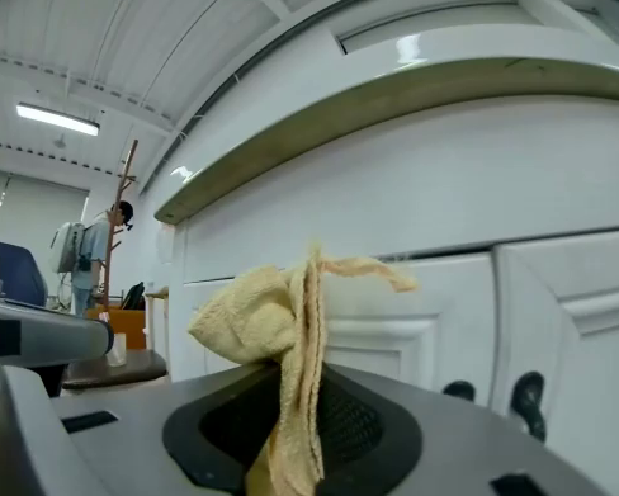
How far are the spot at (x=247, y=372) and the spot at (x=444, y=201) from each other in centimeters? Tell me briefly. Close to 13.5 centimetres.
Has the spot at (x=161, y=169) got more than 560 centimetres of space between it and the camera? (Y/N) N.
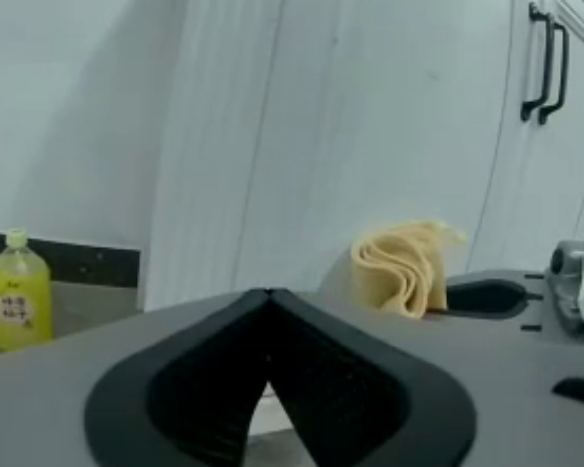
How far are the spot at (x=489, y=263) and the spot at (x=314, y=58) from each other in centimeters? Tell me briefly. Close to 28.9 centimetres.
Has the spot at (x=439, y=260) got more than 15 centimetres of space between it and the camera? (Y/N) Y.
